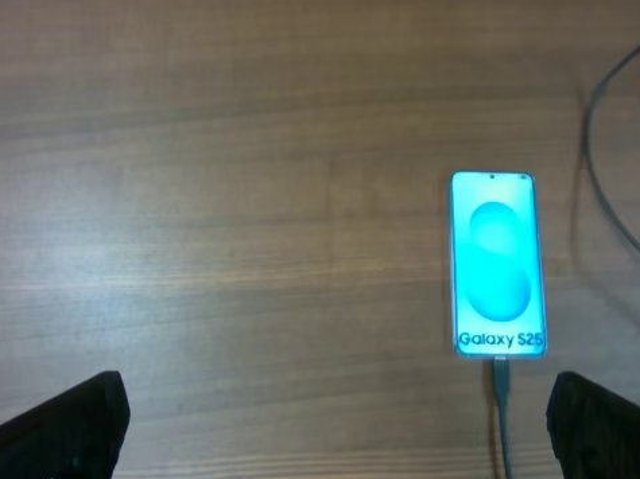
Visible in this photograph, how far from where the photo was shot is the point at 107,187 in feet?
1.15

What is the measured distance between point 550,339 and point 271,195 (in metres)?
0.25

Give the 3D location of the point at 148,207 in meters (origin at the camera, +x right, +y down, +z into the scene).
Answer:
(-0.133, -0.025, 0.347)

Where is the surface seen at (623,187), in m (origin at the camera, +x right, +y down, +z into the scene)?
(0.258, -0.044, 0.356)

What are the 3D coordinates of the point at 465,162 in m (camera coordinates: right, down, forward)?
(0.121, -0.065, 0.358)

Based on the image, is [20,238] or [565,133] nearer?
[20,238]

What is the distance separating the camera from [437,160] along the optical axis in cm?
35.8

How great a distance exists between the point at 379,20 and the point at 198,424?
363 millimetres

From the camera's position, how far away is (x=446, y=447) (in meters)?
0.31

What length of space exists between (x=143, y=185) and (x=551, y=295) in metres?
0.33

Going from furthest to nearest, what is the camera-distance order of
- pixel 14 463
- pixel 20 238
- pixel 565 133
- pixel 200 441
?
pixel 565 133
pixel 20 238
pixel 200 441
pixel 14 463

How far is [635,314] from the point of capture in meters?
0.33

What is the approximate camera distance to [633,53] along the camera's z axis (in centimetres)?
38.4

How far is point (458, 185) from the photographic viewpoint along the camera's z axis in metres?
0.35

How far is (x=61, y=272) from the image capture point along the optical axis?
33.5cm

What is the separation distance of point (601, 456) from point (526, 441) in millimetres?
279

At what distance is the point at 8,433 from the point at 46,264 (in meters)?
0.31

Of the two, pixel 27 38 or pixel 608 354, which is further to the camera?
pixel 27 38

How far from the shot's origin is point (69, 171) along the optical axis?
1.157ft

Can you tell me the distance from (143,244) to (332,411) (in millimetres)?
189

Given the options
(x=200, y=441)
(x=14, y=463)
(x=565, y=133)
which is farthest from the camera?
(x=565, y=133)

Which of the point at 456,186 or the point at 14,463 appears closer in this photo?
the point at 14,463

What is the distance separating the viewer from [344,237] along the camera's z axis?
34.3 centimetres
